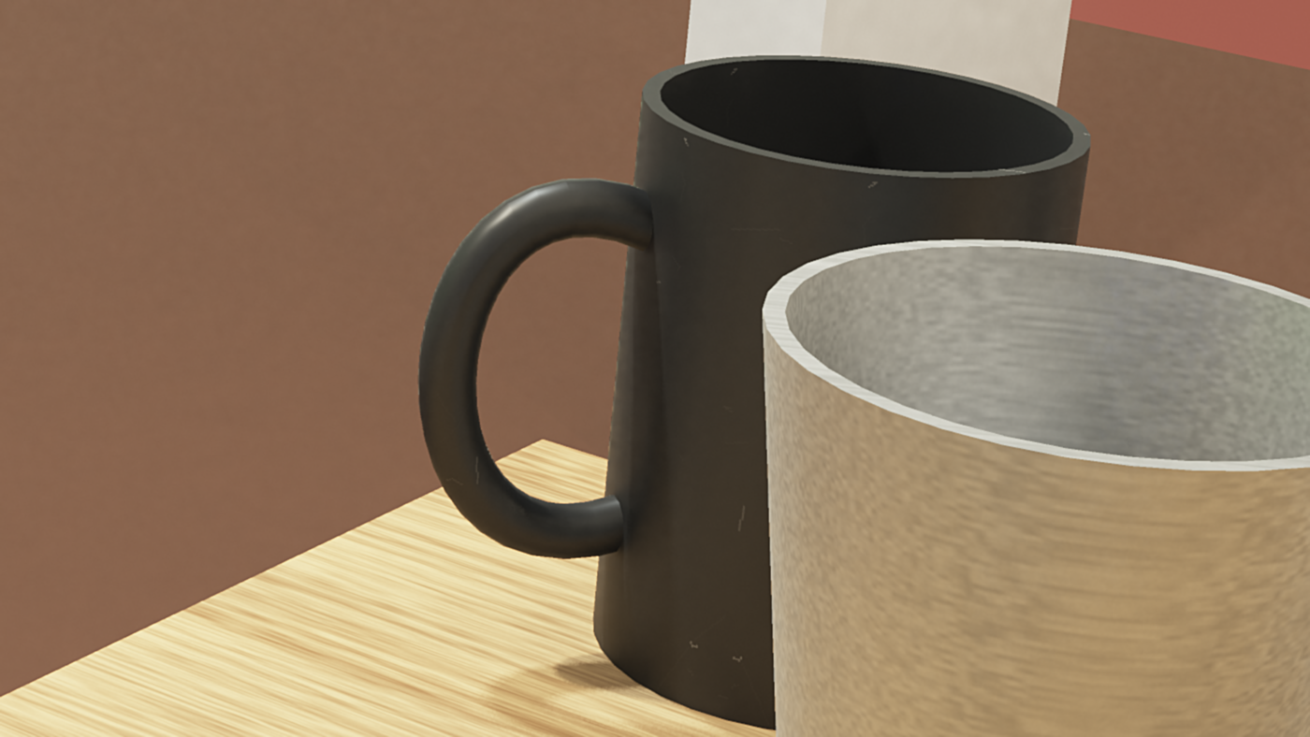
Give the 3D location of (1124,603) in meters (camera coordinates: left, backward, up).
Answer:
(-0.058, -0.368, -0.029)

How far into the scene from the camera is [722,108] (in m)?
0.536

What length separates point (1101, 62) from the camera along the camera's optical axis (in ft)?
15.928

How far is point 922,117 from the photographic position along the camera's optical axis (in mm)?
543

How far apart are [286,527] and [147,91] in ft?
5.005

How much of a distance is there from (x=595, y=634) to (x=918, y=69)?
0.386ft

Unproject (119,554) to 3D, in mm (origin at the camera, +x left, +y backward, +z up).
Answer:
(479, -2674, -166)

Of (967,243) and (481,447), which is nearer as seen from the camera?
(967,243)

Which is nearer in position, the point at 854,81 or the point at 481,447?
the point at 481,447

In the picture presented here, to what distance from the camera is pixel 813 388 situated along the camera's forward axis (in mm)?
381

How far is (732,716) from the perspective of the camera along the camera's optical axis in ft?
1.668

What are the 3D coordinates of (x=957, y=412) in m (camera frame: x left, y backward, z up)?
(-0.045, -0.444, -0.007)

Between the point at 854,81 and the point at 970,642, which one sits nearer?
the point at 970,642

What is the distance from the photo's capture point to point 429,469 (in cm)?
293.3

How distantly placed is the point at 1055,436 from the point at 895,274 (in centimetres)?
3.7

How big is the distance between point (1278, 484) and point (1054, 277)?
85 mm

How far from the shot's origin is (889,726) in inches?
15.26

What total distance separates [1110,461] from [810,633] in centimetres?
5.5

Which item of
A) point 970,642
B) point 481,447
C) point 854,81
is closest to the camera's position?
point 970,642

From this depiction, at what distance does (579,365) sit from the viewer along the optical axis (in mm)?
3256

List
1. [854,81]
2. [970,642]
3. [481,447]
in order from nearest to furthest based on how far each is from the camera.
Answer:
1. [970,642]
2. [481,447]
3. [854,81]

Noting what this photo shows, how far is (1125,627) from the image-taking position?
14.56 inches

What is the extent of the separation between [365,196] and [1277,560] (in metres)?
3.440
